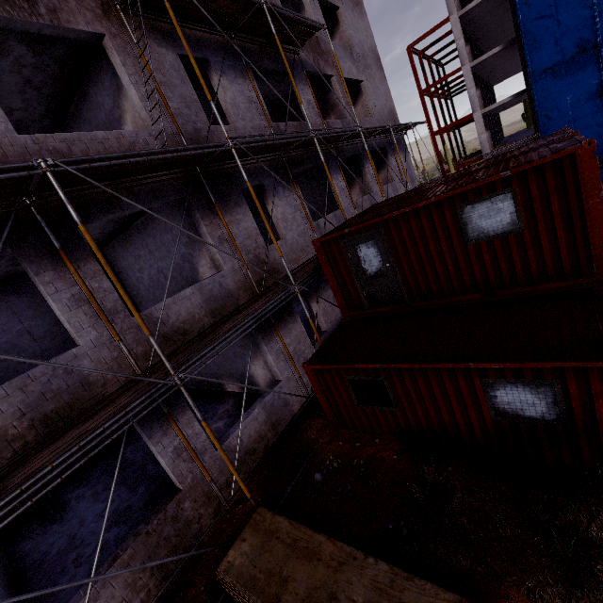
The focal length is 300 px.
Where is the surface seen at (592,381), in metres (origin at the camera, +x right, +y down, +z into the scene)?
(4.20, 1.15, 4.36)

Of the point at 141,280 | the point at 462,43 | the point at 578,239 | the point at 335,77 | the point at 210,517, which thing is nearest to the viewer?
the point at 578,239

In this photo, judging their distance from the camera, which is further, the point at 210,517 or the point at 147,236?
the point at 147,236

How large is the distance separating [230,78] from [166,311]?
8.25 metres

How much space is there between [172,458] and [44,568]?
5273 mm

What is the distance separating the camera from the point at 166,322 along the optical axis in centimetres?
731

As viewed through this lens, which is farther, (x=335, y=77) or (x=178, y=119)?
(x=335, y=77)

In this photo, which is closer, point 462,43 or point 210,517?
point 210,517

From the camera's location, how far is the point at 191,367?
19.0 ft

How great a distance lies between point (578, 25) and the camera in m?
21.4

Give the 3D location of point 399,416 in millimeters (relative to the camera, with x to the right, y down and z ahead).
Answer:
(2209, 2590, 6766)

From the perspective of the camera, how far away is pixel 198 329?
7.91 m

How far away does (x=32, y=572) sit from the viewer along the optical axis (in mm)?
8055

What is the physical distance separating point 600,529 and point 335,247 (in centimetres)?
733

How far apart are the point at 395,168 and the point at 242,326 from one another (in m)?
18.3

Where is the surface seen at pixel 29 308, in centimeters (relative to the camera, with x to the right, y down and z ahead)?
(-1039, 27, 1152)

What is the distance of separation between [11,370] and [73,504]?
5.21 metres

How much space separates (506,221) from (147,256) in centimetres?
1159

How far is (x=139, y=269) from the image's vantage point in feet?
41.1

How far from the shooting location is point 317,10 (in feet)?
50.5

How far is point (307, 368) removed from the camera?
305 inches

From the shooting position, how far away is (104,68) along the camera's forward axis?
834cm

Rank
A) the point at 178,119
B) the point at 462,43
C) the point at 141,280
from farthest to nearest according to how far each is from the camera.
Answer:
the point at 462,43, the point at 141,280, the point at 178,119
